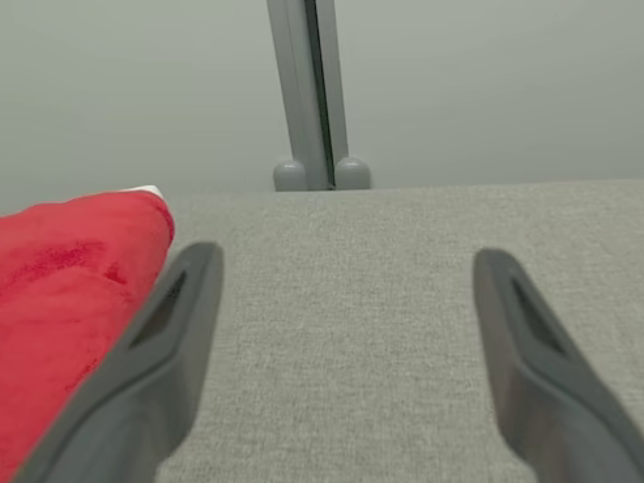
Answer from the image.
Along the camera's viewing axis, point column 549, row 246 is 33.7 centimeters out.
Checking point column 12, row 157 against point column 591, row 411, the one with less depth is point column 591, row 411.
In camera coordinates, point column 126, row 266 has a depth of 28.0 centimeters.
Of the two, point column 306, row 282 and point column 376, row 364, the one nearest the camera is point column 376, row 364.
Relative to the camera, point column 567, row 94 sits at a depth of 63.0 centimeters.
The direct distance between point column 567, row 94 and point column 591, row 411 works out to 61.8 centimeters.
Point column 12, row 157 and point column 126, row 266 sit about 58.3 centimeters from each other.
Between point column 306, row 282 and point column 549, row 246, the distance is 13.1 centimeters.
